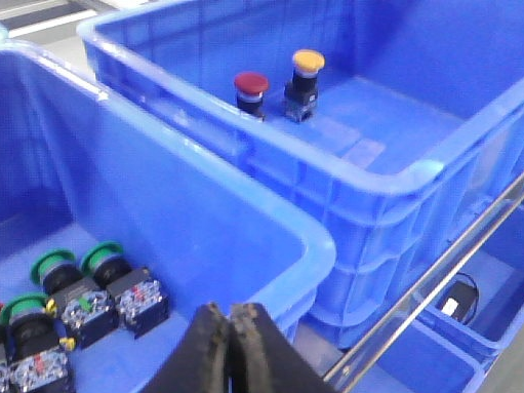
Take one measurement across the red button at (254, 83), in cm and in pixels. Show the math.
Actual size ≈ 3.8 cm
Edges: (234, 83), (269, 83)
Size in pixels = 269 - 234 = 35 px
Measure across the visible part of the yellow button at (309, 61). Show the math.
Actual size ≈ 3.6 cm
Edges: (293, 61), (324, 61)
Size in pixels = 324 - 293 = 31 px
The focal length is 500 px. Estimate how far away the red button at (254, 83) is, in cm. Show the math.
Depth = focal length * actual size / size in pixels = 500 * 3.8 / 35 = 54.3 cm
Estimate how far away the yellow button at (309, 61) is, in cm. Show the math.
Depth = focal length * actual size / size in pixels = 500 * 3.6 / 31 = 58.1 cm
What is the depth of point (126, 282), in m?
0.40
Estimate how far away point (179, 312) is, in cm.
40.9
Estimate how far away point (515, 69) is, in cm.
57.8
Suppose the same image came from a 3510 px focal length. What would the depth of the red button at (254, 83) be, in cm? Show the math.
Depth = focal length * actual size / size in pixels = 3510 * 3.8 / 35 = 381.1 cm
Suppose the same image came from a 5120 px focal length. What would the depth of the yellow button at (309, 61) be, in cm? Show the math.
Depth = focal length * actual size / size in pixels = 5120 * 3.6 / 31 = 594.6 cm
